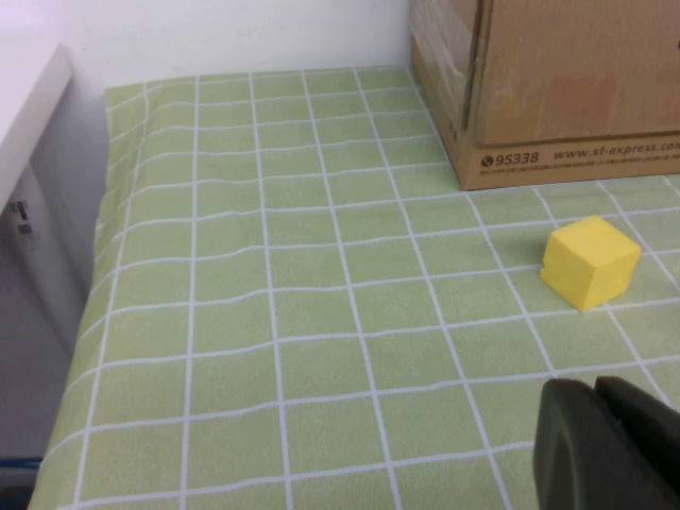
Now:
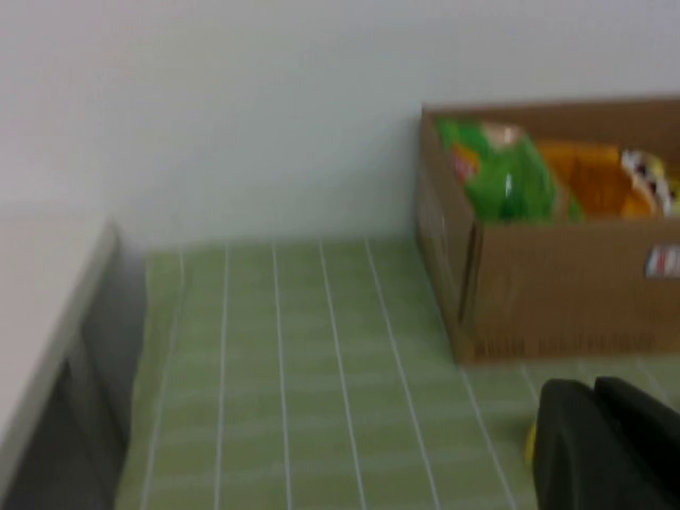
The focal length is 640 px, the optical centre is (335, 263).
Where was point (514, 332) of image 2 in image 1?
[529, 139]
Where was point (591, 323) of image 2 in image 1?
[617, 127]
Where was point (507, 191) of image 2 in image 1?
out of view
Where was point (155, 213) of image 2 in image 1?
[111, 37]
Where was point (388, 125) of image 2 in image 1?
out of view
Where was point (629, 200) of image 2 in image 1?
out of view
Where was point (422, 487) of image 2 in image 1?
[424, 304]
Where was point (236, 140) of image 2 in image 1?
out of view
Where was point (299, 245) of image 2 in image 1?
[278, 76]
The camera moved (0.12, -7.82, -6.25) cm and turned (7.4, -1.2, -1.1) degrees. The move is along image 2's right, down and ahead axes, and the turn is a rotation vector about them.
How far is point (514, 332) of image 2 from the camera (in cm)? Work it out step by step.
Match in image 1: (529, 139)
Lens distortion: small
Without the rotation = (529, 139) rotated by (-7.4, 1.2, 1.1) degrees = (542, 226)
Shift in y = 226 - 332 = -106 px
Pixels from centre = 226 - 263 = -37 px
Depth = (focal length * move down - pixels from centre * move ahead) / shift = (640 * (-7.82) - (-37) * (-6.25)) / (-106) = (-5004.8 - 231.25) / (-106) = -5236.05 / (-106) = 49.4 cm
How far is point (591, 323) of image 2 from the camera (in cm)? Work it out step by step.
Match in image 1: (617, 127)
Lens distortion: small
Without the rotation = (617, 127) rotated by (-7.4, 1.2, 1.1) degrees = (630, 216)
Shift in y = 216 - 323 = -107 px
Pixels from centre = 216 - 263 = -47 px
Depth = (focal length * move down - pixels from centre * move ahead) / shift = (640 * (-7.82) - (-47) * (-6.25)) / (-107) = (-5004.8 - 293.75) / (-107) = -5298.55 / (-107) = 49.5 cm
